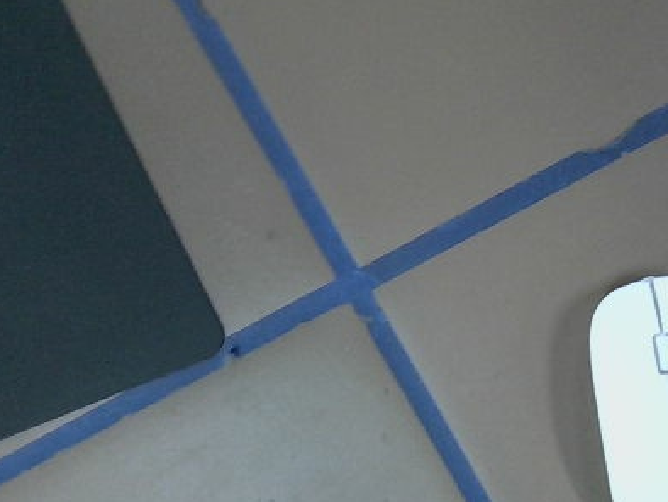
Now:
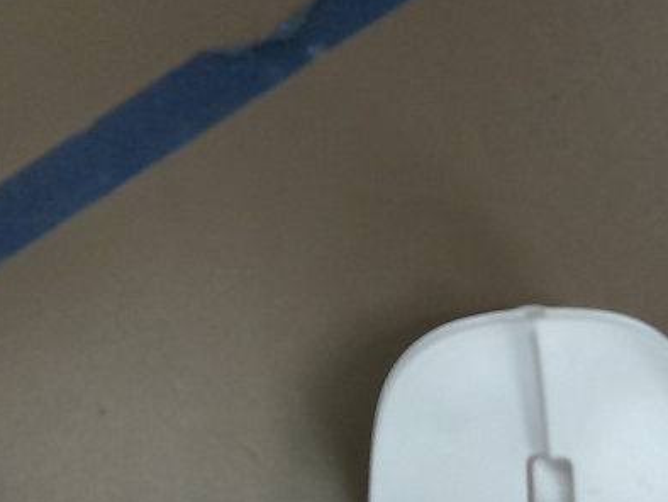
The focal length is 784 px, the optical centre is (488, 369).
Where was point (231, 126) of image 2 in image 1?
[581, 181]
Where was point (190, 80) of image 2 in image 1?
[568, 162]
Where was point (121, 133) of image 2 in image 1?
[537, 182]
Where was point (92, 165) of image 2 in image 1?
[522, 194]
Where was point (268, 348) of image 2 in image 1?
[581, 276]
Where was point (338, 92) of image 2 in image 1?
[627, 170]
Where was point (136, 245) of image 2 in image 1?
[534, 228]
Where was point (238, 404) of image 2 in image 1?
[564, 300]
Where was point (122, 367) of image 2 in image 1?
[518, 280]
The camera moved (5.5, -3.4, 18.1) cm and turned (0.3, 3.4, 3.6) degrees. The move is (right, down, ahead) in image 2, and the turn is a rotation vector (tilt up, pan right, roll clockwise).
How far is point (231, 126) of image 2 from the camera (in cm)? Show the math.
Same point in image 1: (581, 181)
Lens distortion: small
Without the rotation = (581, 181) rotated by (-0.3, -3.4, -3.6) degrees = (522, 182)
Parallax in x = 522 − 231 = 291 px
Pixels from centre = 522 − 488 = 34 px
Depth = (focal length × move right − pixels from centre × move ahead) / parallax = (784 × 5.5 − 34 × 18.1) / 291 = (4312 − 615.4) / 291 = 3696.6 / 291 = 12.7 cm
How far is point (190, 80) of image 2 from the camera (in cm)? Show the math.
Same point in image 1: (568, 162)
Lens distortion: small
Without the rotation = (568, 162) rotated by (-0.3, -3.4, -3.6) degrees = (508, 164)
Parallax in x = 508 − 190 = 318 px
Pixels from centre = 508 − 488 = 20 px
Depth = (focal length × move right − pixels from centre × move ahead) / parallax = (784 × 5.5 − 20 × 18.1) / 318 = (4312 − 362) / 318 = 3950 / 318 = 12.4 cm
